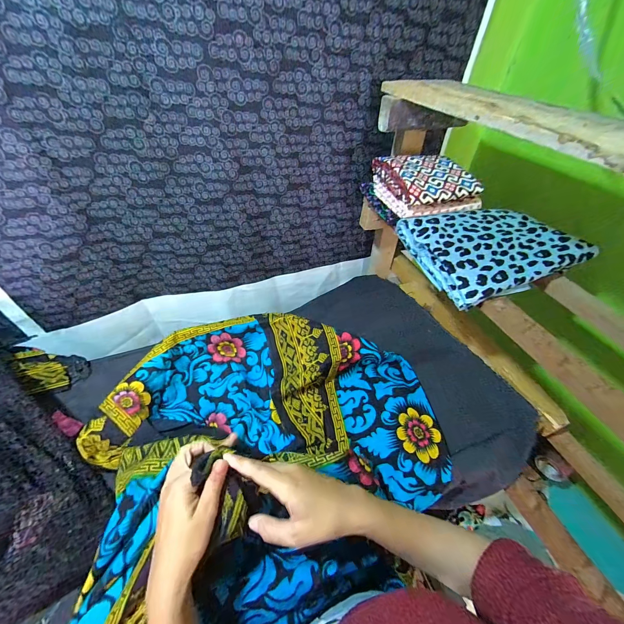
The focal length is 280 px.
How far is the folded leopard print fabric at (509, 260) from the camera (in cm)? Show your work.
Opposite edges: (420, 270), (598, 247)
Physical size ≈ 32.9 cm
Apparent size = sqrt((598 - 420)^2 + (270 - 247)^2) = 179 px
Depth = focal length * physical size / apparent size = 280 * 32.9 / 179 = 51.5 cm
